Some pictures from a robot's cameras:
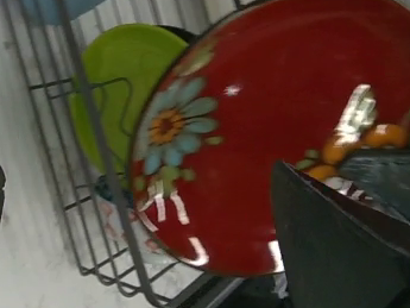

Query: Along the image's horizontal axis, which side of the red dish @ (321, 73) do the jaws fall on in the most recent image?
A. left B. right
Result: A
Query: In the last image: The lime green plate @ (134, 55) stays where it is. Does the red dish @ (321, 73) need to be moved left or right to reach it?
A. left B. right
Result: A
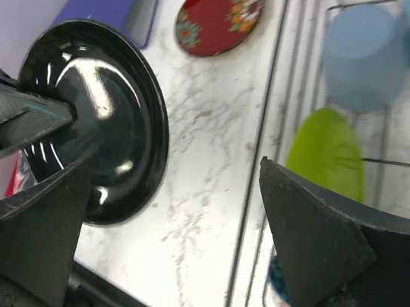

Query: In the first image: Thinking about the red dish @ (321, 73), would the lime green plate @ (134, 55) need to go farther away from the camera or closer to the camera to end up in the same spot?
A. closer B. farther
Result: A
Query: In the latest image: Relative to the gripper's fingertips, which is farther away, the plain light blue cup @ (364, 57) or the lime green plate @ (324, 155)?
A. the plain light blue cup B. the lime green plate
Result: A
